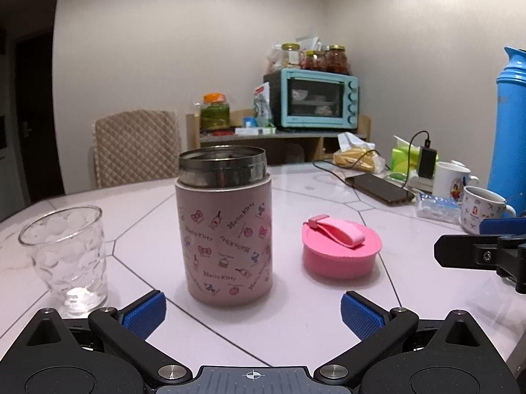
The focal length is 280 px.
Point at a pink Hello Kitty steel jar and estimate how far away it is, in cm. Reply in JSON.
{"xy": [224, 198], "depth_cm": 19.5}
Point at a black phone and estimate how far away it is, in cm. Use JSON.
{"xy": [379, 188], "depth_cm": 50.4}
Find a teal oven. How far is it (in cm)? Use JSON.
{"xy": [306, 99], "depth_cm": 120.4}
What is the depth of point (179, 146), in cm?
122.4
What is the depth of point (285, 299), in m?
0.242
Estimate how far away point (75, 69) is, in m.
1.003
